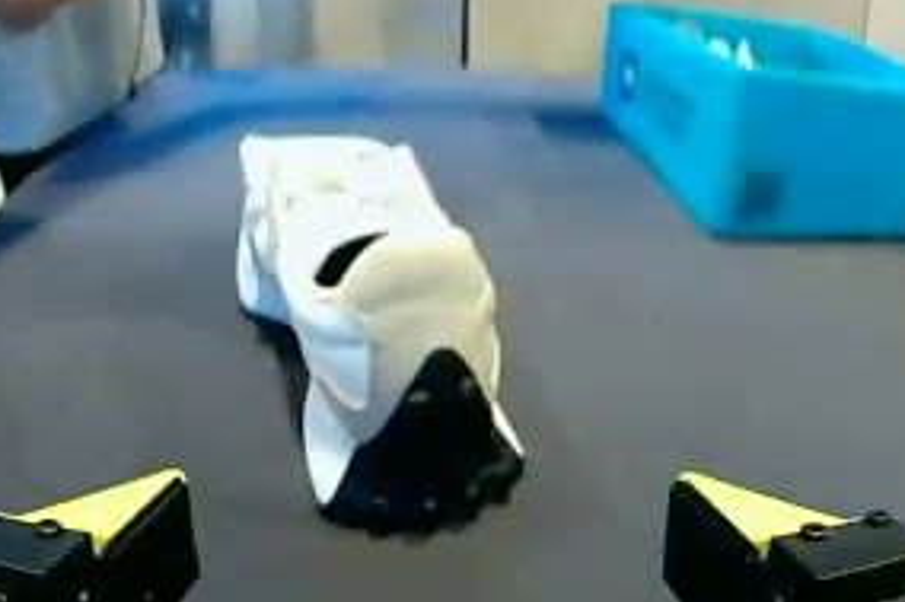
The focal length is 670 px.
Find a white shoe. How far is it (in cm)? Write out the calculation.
Position in the image: (320, 285)
Endpoints: (296, 336), (495, 307)
Apparent size = sqrt((495 - 296)^2 + (336 - 307)^2) = 201 px
Real size: about 7.8 cm
Depth = focal length * real size / apparent size = 670 * 7.8 / 201 = 26.0 cm
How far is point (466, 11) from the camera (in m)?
1.91
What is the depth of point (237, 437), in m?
0.31
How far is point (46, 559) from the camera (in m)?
0.07
